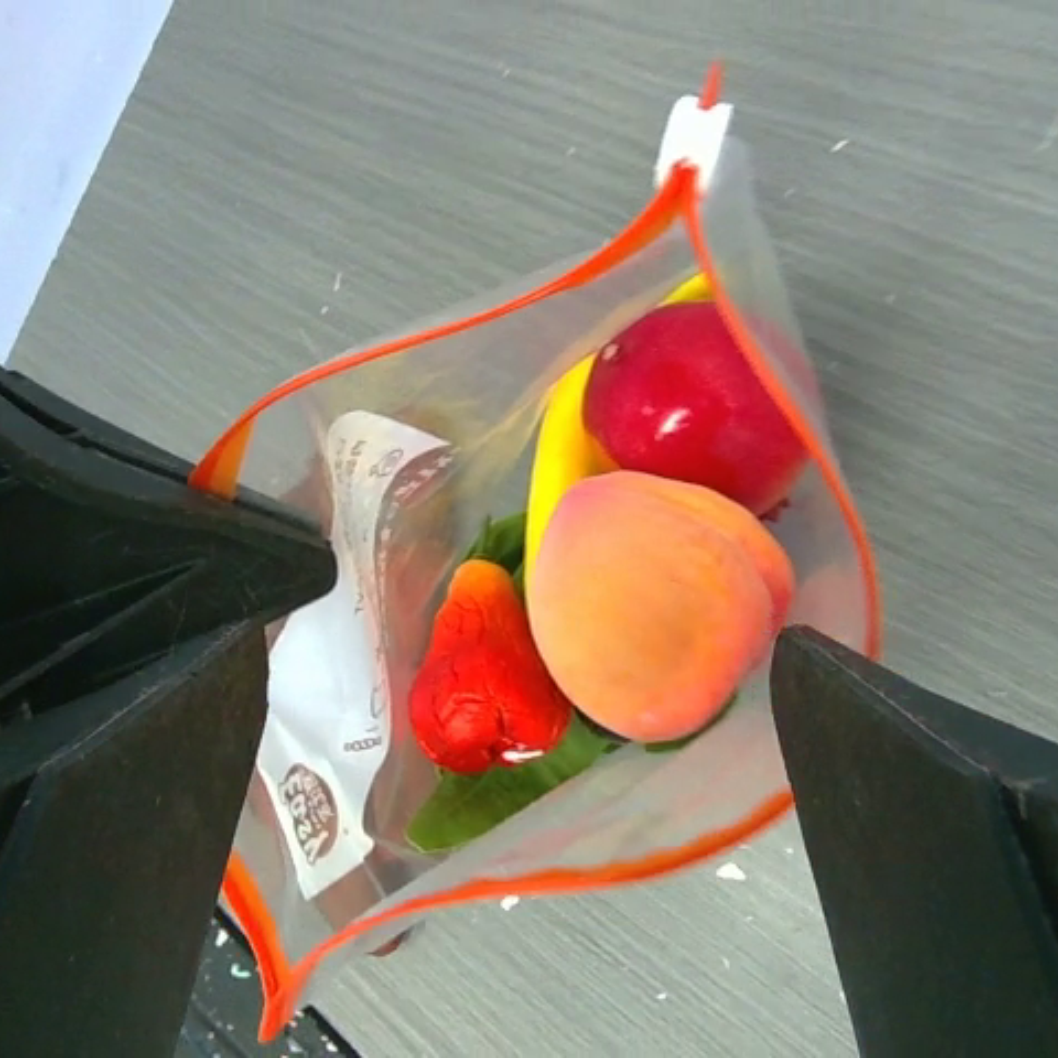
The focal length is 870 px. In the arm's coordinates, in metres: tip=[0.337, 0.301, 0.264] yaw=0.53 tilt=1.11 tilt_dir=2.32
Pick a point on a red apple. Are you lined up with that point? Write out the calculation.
Red apple: pixel (679, 408)
Spot straight below the gripper: (647, 663)
Error right in the image: about 0.003 m
Error up in the image: about 0.078 m
Image right, in the arm's axes = (cos(yaw), sin(yaw)) = (cos(0.53), sin(0.53)) = (0.863, 0.506)
Image up, in the arm's axes = (-sin(yaw), cos(yaw)) = (-0.506, 0.863)
Move = error right * image right + error up * image up = 0.003 * (0.863, 0.506) + 0.078 * (-0.506, 0.863) = (-0.037, 0.069) m
Target = tip + move = (0.337, 0.301) + (-0.037, 0.069) = (0.300, 0.370) m
Length of the move = sqrt((-0.037)^2 + 0.069^2) = 0.078 m
Lined up (within 0.02 m)? 0.078 >= 0.02, so no
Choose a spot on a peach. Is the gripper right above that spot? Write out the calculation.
Peach: pixel (660, 589)
Spot straight below the gripper: (647, 663)
Error right in the image: about 0.004 m
Error up in the image: about 0.019 m
Image right, in the arm's axes = (cos(yaw), sin(yaw)) = (cos(0.53), sin(0.53)) = (0.863, 0.506)
Image up, in the arm's axes = (-sin(yaw), cos(yaw)) = (-0.506, 0.863)
Move = error right * image right + error up * image up = 0.004 * (0.863, 0.506) + 0.019 * (-0.506, 0.863) = (-0.006, 0.018) m
Target = tip + move = (0.337, 0.301) + (-0.006, 0.018) = (0.331, 0.319) m
Length of the move = sqrt((-0.006)^2 + 0.018^2) = 0.019 m
Lined up (within 0.02 m)? 0.019 < 0.02, so yes
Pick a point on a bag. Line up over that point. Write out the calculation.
Bag: pixel (400, 441)
Spot straight below the gripper: (647, 663)
Error right in the image: about -0.052 m
Error up in the image: about 0.055 m
Image right, in the arm's axes = (cos(yaw), sin(yaw)) = (cos(0.53), sin(0.53)) = (0.863, 0.506)
Image up, in the arm's axes = (-sin(yaw), cos(yaw)) = (-0.506, 0.863)
Move = error right * image right + error up * image up = -0.052 * (0.863, 0.506) + 0.055 * (-0.506, 0.863) = (-0.073, 0.021) m
Target = tip + move = (0.337, 0.301) + (-0.073, 0.021) = (0.264, 0.322) m
Length of the move = sqrt((-0.073)^2 + 0.021^2) = 0.076 m
Lined up to begin with (within 0.02 m)? 0.076 >= 0.02, so no
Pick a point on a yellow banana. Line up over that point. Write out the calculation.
Yellow banana: pixel (567, 452)
Spot straight below the gripper: (647, 663)
Error right in the image: about -0.046 m
Error up in the image: about 0.079 m
Image right, in the arm's axes = (cos(yaw), sin(yaw)) = (cos(0.53), sin(0.53)) = (0.863, 0.506)
Image up, in the arm's axes = (-sin(yaw), cos(yaw)) = (-0.506, 0.863)
Move = error right * image right + error up * image up = -0.046 * (0.863, 0.506) + 0.079 * (-0.506, 0.863) = (-0.080, 0.045) m
Target = tip + move = (0.337, 0.301) + (-0.080, 0.045) = (0.257, 0.346) m
Length of the move = sqrt((-0.080)^2 + 0.045^2) = 0.092 m
Lined up to begin with (within 0.02 m)? 0.092 >= 0.02, so no
